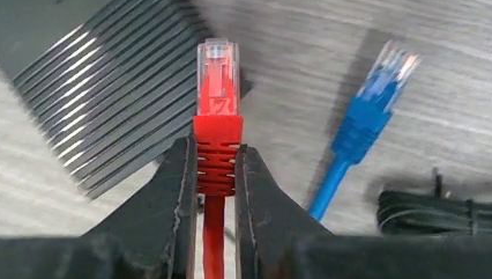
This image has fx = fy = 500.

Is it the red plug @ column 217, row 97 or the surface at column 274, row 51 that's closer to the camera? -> the red plug @ column 217, row 97
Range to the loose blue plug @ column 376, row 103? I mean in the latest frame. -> 16.7 centimeters
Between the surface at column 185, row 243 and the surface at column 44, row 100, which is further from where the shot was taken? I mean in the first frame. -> the surface at column 44, row 100
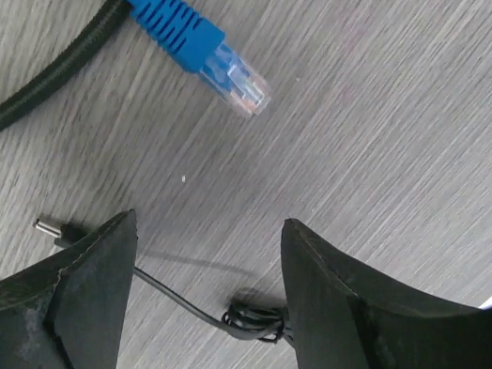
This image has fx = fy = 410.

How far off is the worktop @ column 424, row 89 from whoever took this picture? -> 16.4 centimeters
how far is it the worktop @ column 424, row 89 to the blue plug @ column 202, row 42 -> 10.1 centimeters
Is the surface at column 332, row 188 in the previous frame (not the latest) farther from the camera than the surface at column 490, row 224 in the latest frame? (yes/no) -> no
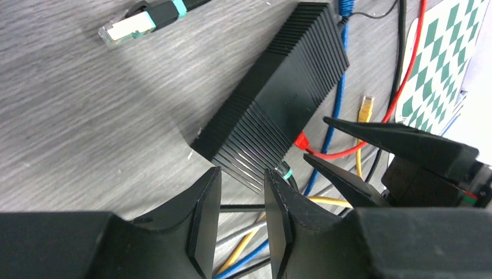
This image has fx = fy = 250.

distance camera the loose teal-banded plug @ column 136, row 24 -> 11.8 centimeters
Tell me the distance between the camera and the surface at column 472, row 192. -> 15.7 centimeters
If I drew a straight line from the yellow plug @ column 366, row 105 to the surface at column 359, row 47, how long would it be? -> 7.7 centimeters
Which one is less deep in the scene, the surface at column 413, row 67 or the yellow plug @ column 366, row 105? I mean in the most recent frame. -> the yellow plug @ column 366, row 105
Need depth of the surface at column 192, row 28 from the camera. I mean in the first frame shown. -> 15.9 centimeters
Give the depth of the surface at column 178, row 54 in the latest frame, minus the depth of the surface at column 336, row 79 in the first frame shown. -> -3.1 centimeters
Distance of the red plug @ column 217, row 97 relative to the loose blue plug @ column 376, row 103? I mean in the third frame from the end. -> 5.8 centimeters
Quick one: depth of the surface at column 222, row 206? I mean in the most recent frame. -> 22.1 centimeters
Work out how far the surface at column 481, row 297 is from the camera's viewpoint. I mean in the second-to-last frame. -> 30.4 centimeters
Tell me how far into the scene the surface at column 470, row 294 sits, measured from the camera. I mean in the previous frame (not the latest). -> 29.4 centimeters
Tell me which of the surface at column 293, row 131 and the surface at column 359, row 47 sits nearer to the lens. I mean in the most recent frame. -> the surface at column 293, row 131
